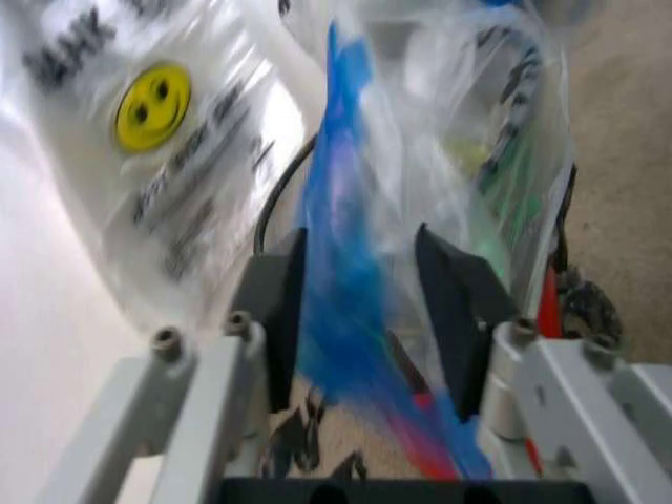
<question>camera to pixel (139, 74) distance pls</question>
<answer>About 41.1 cm</answer>
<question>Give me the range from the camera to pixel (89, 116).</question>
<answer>About 38.6 cm</answer>
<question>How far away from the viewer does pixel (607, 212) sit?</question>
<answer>About 43.4 cm</answer>
